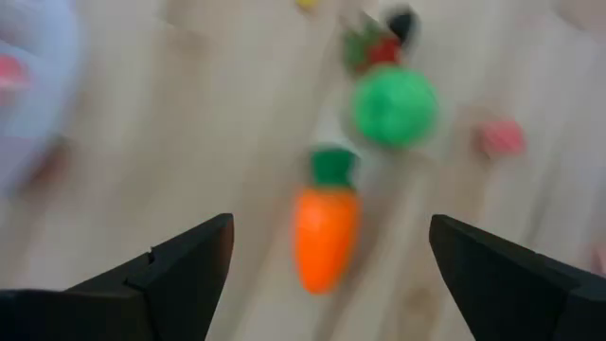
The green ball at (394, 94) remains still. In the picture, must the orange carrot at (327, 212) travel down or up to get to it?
up

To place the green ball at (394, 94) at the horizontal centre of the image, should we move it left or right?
left

